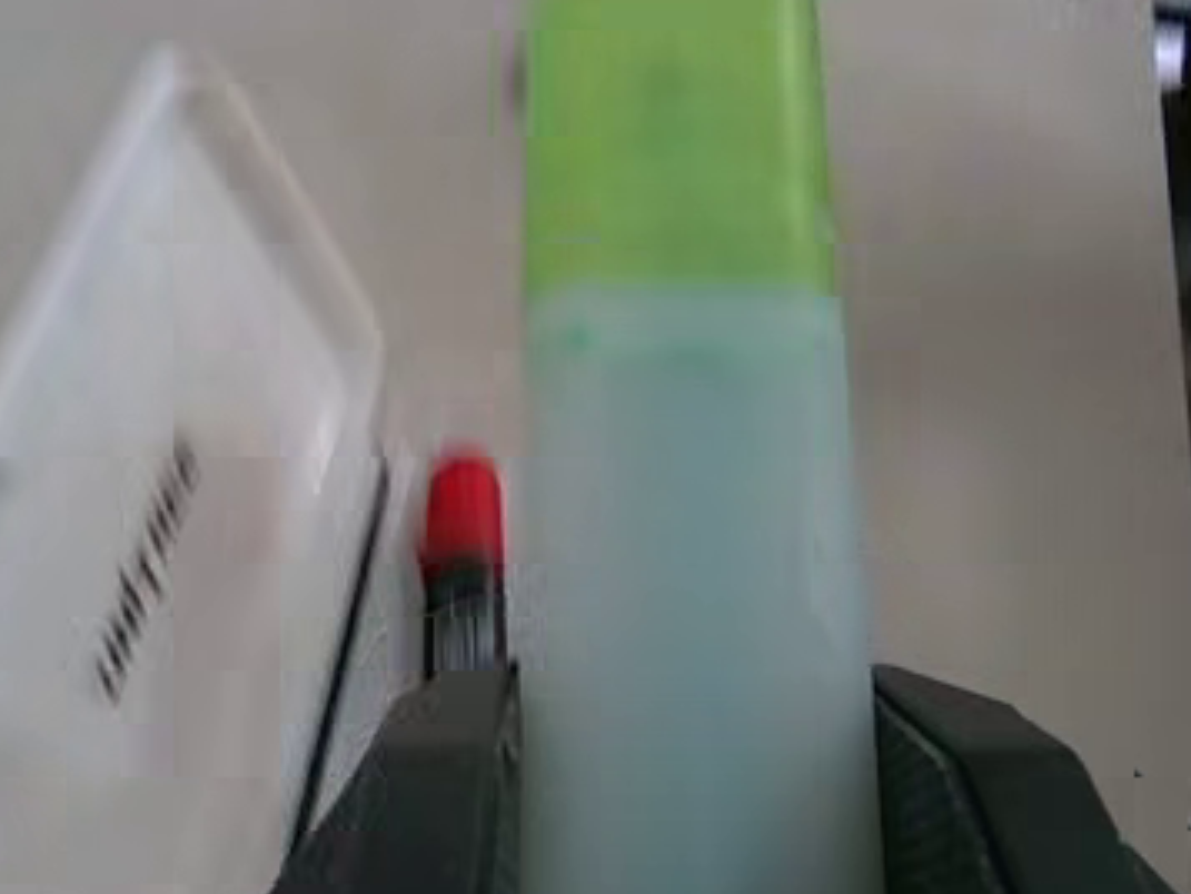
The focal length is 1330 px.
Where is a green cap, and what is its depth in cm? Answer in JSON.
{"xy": [678, 168], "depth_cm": 9.6}
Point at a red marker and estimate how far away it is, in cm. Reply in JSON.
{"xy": [462, 518], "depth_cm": 28.1}
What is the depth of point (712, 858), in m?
0.08
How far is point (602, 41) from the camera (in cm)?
9.9
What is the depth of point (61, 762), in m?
0.20
